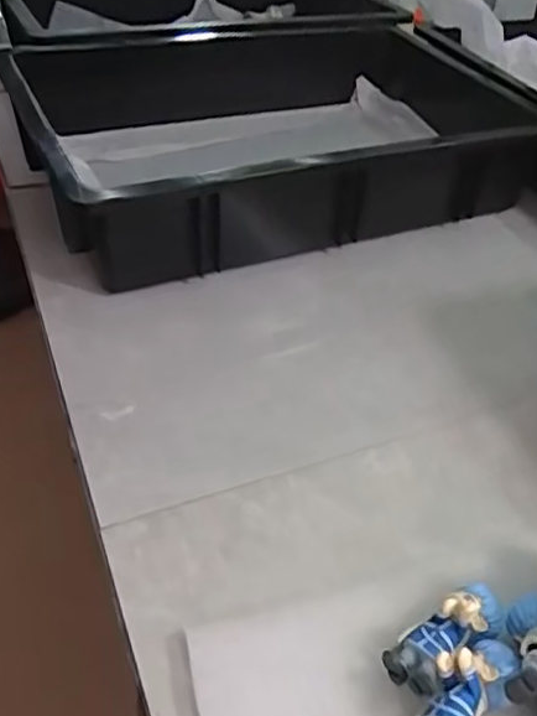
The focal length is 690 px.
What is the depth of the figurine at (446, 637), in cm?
31.5
